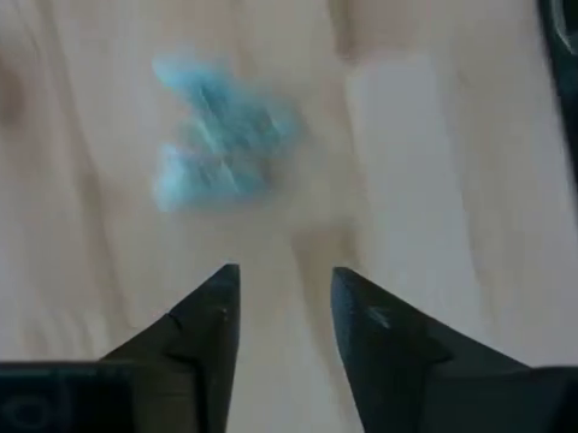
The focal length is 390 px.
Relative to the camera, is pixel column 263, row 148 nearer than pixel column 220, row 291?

Nope

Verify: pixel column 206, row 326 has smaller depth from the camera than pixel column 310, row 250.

Yep

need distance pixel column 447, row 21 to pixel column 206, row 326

18.0 cm

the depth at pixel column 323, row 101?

18.1 cm

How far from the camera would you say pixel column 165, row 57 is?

17.6 cm

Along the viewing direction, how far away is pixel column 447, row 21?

18.4 cm

